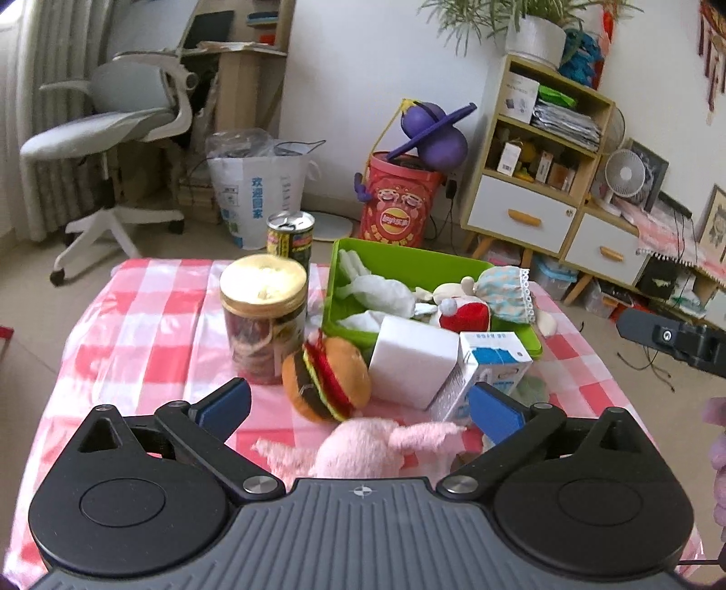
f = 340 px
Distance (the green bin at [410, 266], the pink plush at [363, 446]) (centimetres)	31.7
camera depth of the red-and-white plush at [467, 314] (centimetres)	36.3
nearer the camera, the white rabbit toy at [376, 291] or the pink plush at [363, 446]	pink plush
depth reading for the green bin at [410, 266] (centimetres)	50.0
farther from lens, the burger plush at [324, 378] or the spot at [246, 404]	burger plush at [324, 378]
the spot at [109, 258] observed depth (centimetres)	96.5
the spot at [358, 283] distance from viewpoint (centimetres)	43.6
